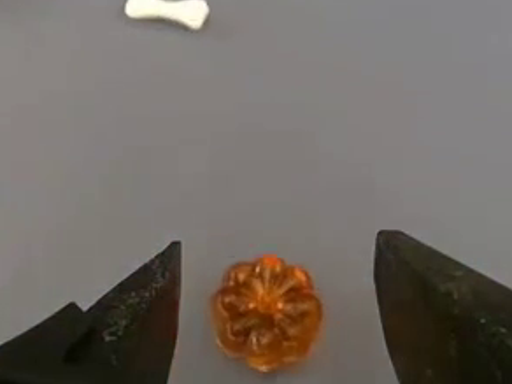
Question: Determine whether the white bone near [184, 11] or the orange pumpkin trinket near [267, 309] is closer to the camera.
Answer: The orange pumpkin trinket

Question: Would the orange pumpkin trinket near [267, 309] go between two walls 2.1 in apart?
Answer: Yep

